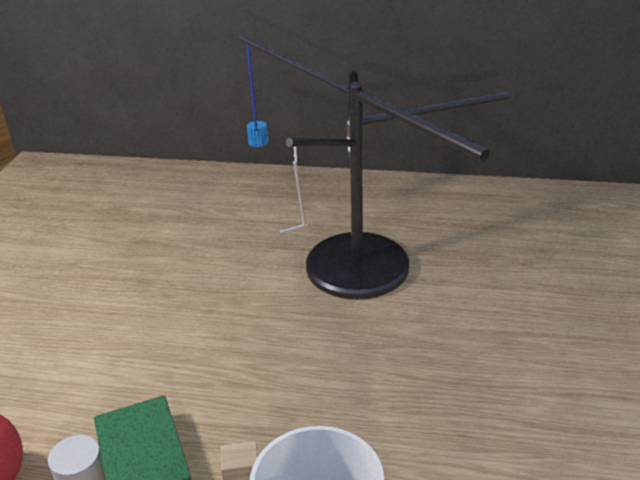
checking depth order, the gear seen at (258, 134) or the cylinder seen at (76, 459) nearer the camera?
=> cylinder
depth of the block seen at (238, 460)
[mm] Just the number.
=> 626
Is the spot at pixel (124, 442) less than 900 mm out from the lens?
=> Yes.
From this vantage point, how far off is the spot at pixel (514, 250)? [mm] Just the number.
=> 903
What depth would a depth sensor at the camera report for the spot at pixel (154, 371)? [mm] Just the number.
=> 755
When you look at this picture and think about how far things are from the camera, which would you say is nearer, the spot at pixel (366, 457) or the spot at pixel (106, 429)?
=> spot at pixel (366, 457)
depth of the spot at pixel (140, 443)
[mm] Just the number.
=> 643
